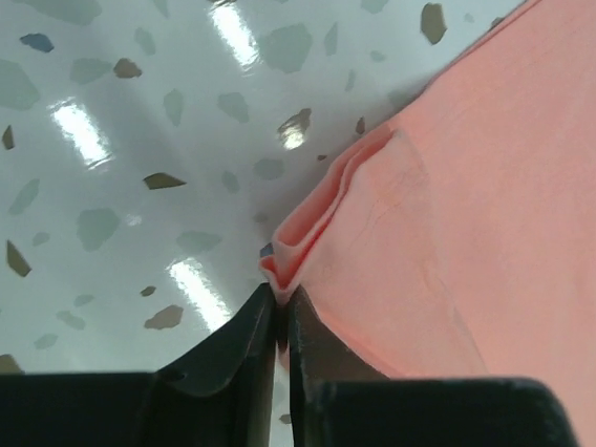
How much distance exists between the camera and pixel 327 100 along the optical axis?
0.662ft

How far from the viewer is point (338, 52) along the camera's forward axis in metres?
0.197

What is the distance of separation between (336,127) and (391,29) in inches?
2.13

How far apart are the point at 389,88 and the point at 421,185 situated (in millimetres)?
55

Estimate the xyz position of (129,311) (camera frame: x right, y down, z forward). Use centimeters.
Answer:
(-8.6, 4.5, 20.8)

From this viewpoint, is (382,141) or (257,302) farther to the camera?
(382,141)

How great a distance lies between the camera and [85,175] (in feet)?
0.614

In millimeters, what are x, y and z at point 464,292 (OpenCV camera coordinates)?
(103, 42, 249)

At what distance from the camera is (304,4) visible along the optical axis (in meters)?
0.188

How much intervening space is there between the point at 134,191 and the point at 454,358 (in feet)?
0.714

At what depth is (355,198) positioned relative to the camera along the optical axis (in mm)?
214

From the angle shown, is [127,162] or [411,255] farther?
[411,255]

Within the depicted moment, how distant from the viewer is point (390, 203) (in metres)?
0.223

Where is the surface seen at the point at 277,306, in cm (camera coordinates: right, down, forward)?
(-0.7, 2.7, 13.5)

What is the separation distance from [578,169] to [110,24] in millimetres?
266

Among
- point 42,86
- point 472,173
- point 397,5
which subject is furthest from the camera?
point 472,173

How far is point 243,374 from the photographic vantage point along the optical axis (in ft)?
0.242

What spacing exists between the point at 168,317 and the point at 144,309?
0.013 metres

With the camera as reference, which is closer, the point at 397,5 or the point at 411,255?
the point at 397,5

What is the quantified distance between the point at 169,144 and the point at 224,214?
4.2 cm

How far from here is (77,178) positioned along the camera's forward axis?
0.187 meters

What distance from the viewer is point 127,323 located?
0.688 ft

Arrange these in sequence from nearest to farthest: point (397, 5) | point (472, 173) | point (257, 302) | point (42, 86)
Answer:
1. point (257, 302)
2. point (42, 86)
3. point (397, 5)
4. point (472, 173)
